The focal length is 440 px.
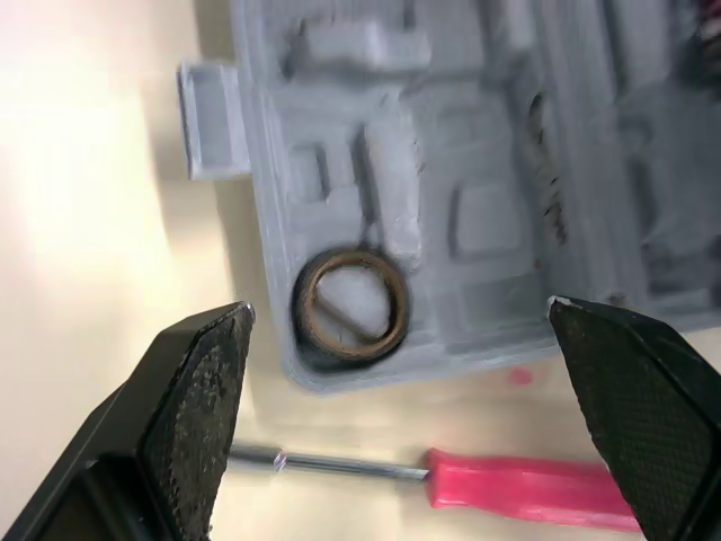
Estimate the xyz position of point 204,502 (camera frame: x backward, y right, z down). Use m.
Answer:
(-0.072, -0.026, 0.038)

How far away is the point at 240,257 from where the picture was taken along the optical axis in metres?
0.16

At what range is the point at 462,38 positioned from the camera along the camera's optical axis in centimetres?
17.3

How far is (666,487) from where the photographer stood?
66 millimetres

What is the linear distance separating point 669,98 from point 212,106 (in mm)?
177

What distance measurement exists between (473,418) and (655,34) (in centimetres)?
17.0

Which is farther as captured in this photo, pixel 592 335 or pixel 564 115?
pixel 564 115

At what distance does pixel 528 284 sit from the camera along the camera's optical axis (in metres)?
0.17

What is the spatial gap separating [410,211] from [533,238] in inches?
1.92

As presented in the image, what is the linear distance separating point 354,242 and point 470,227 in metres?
0.05

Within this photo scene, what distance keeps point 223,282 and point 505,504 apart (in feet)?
0.41

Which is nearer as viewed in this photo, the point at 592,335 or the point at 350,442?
the point at 592,335

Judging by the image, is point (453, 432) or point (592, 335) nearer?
point (592, 335)

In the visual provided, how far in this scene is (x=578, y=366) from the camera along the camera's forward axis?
92mm

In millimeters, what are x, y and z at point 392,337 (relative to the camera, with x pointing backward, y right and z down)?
(-151, 11, 23)

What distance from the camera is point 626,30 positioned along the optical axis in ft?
0.57

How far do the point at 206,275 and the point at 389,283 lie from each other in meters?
0.07

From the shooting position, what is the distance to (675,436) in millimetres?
63

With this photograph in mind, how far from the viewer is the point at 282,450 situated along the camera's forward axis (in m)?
0.16

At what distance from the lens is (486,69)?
0.565ft

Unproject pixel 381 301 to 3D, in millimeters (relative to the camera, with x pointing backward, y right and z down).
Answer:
(-156, 7, 11)
